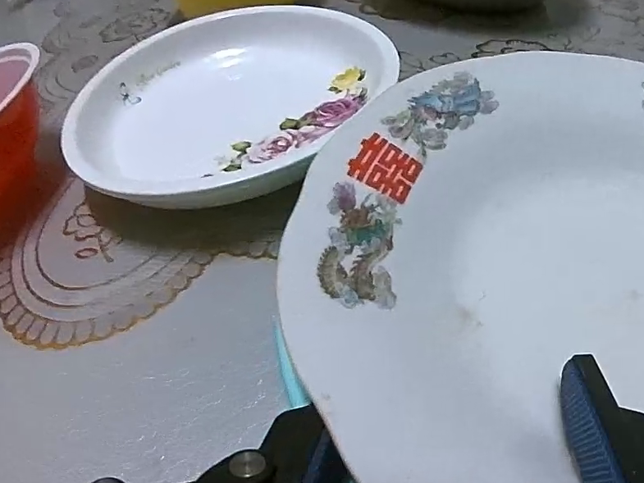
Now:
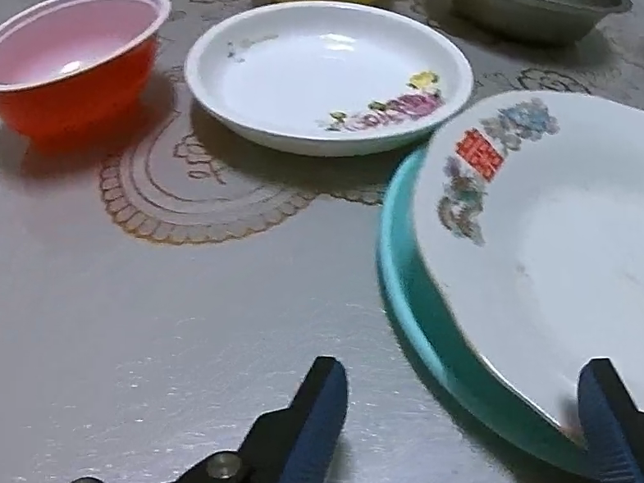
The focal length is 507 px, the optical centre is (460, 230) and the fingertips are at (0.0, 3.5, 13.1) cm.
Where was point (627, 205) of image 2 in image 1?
[608, 188]
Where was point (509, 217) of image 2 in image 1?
[438, 247]
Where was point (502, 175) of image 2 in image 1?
[422, 188]
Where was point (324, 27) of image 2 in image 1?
[229, 41]
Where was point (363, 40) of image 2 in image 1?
[269, 47]
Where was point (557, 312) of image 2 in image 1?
[523, 367]
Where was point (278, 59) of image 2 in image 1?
[172, 91]
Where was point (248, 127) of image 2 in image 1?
[121, 190]
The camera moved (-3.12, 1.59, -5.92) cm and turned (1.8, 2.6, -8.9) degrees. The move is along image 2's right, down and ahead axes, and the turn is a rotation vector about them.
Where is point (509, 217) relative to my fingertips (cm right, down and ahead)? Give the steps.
Same point in image 1: (438, 247)
Lens distortion: small
Corrected for the turn = (438, 247) rotated by (-1.8, -2.6, 8.9) degrees = (411, 258)
Parallax in x = 411 - 509 = -98 px
Pixels from centre = 411 - 460 = -49 px
Depth = (focal length · move right - pixels from centre · move ahead) / parallax = (507 · (-3.12) - (-49) · (-5.92)) / (-98) = (-1581.84 - 290.08) / (-98) = -1871.92 / (-98) = 19.1 cm
Right of the camera = (x - centre x) · depth / focal length = (509 - 460) · 19.1 / 507 = 1.8 cm
Down from the camera = (y - centre y) · depth / focal length = (217 - 230) · 19.1 / 507 = -0.5 cm
Offset = (right, down, depth) - fingertips = (1.8, -0.5, 19.1) - (0.0, 3.5, 13.1) = (1.8, -4.0, 6.0) cm
Is that point where the fingertips would close? no
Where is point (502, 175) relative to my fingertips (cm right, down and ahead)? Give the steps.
Same point in image 1: (422, 188)
Lens distortion: small
Corrected for the turn = (422, 188) rotated by (-1.8, -2.6, 8.9) degrees = (405, 197)
Parallax in x = 405 - 502 = -97 px
Pixels from centre = 405 - 460 = -55 px
Depth = (focal length · move right - pixels from centre · move ahead) / parallax = (507 · (-3.12) - (-55) · (-5.92)) / (-97) = (-1581.84 - 325.6) / (-97) = -1907.44 / (-97) = 19.7 cm
Right of the camera = (x - centre x) · depth / focal length = (502 - 460) · 19.7 / 507 = 1.6 cm
Down from the camera = (y - centre y) · depth / focal length = (175 - 230) · 19.7 / 507 = -2.1 cm
Offset = (right, down, depth) - fingertips = (1.6, -2.1, 19.7) - (0.0, 3.5, 13.1) = (1.6, -5.6, 6.6) cm
Is that point where the fingertips would close? no
